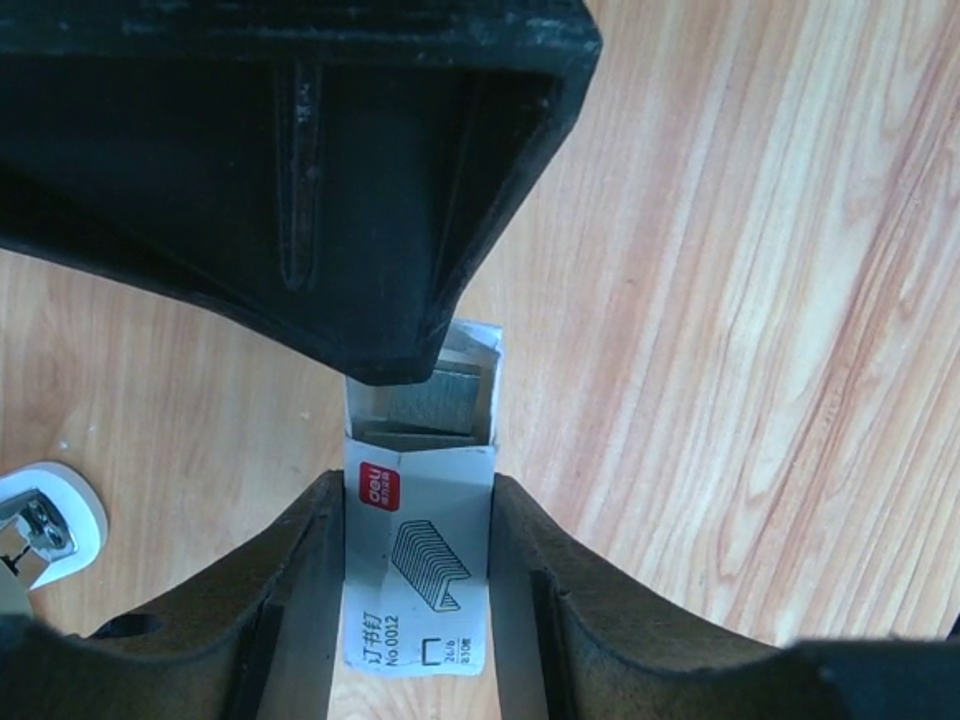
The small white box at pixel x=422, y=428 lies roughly 24 millimeters from the fingertips.
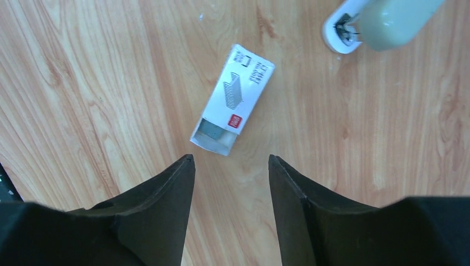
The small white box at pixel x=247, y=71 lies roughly 60 millimeters from the fingertips.
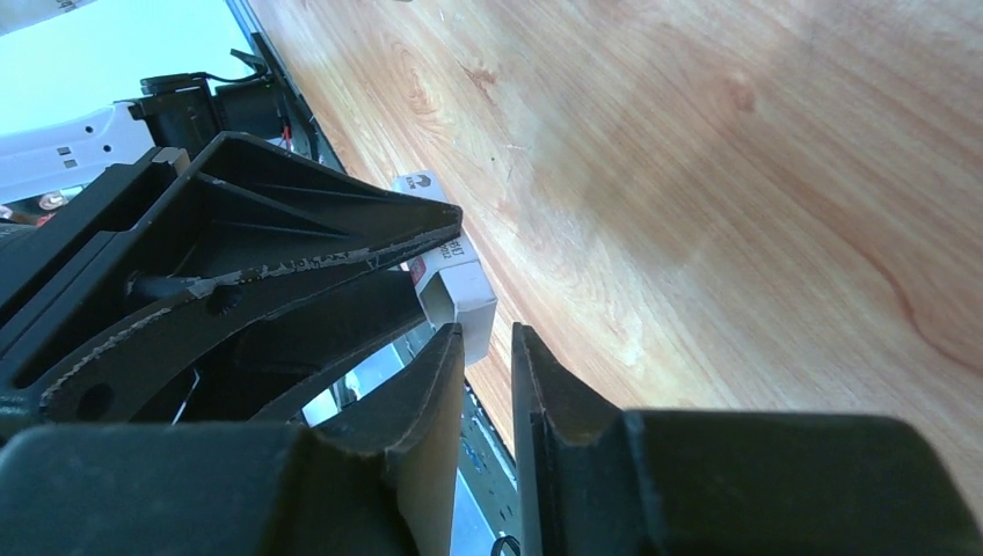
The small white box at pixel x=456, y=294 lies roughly 14 millimeters from the fingertips.
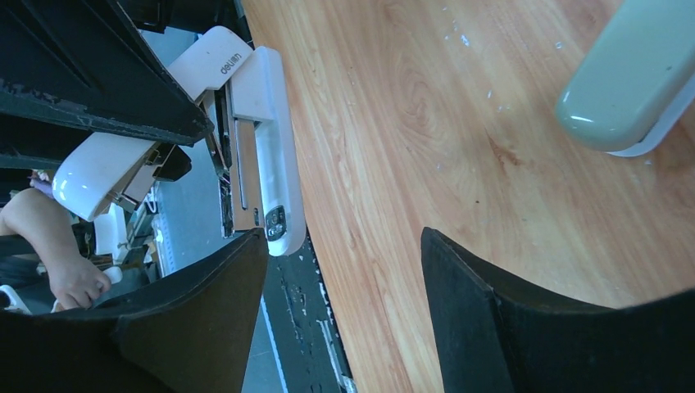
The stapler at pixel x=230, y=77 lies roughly 84 millimeters from the fingertips.
